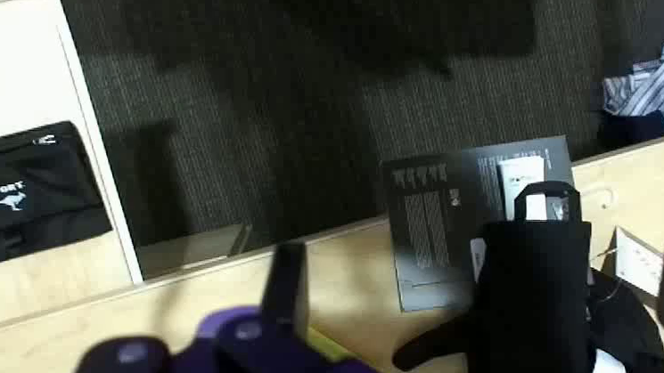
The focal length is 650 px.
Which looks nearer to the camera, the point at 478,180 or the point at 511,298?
the point at 511,298

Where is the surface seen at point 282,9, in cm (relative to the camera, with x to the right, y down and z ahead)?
(-9.3, -34.0, 127.2)

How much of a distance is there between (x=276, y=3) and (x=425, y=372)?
2.943ft

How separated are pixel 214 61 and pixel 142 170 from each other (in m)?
0.256

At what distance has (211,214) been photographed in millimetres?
1322

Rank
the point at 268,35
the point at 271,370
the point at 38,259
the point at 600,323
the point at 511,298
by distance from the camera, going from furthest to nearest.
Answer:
the point at 268,35, the point at 38,259, the point at 600,323, the point at 511,298, the point at 271,370

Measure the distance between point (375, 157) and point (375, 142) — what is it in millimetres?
29

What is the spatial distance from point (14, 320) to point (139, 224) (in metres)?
0.777

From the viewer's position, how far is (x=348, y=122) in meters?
1.309

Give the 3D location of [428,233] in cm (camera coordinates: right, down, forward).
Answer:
(8.0, 3.9, 53.6)

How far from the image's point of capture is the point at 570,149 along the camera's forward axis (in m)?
1.337

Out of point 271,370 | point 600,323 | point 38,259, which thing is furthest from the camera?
point 38,259

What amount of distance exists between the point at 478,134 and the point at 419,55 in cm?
20.0

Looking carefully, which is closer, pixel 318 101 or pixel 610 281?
pixel 610 281

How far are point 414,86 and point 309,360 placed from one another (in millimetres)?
1234

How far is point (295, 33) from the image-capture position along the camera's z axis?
1280 mm

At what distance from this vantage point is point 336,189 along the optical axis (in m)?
1.325

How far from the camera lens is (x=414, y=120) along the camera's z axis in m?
1.315

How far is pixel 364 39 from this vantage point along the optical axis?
4.228ft

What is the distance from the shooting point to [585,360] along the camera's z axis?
0.482m

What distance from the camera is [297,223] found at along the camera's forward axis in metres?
1.330

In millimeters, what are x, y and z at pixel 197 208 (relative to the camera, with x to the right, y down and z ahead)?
(-267, 45, 1320)
